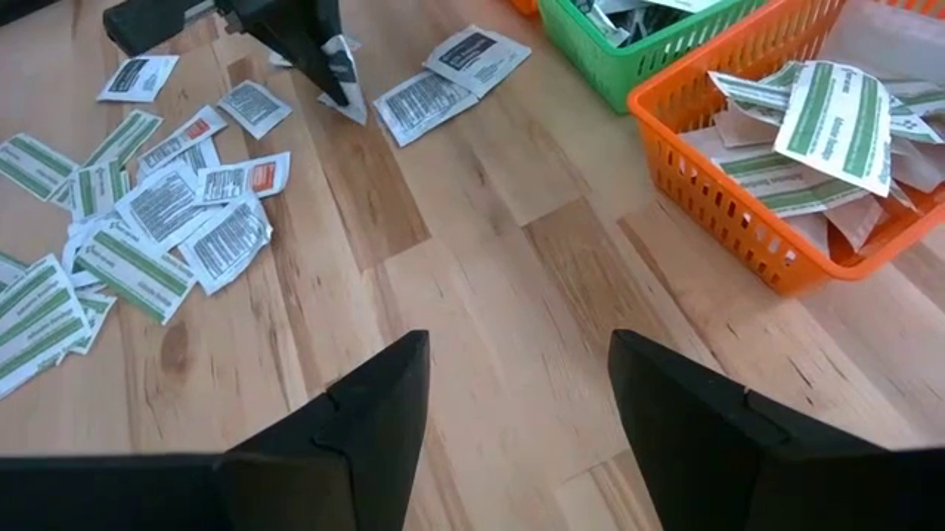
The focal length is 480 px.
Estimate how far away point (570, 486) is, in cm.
19.3
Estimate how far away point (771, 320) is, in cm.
20.6
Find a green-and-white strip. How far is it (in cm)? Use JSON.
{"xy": [37, 168], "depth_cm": 35.3}
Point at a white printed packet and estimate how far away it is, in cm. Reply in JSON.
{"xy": [257, 109], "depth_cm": 33.3}
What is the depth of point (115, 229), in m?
0.30
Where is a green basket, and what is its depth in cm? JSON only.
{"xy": [617, 68], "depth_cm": 22.7}
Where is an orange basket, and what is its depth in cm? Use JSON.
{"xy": [674, 103], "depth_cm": 22.1}
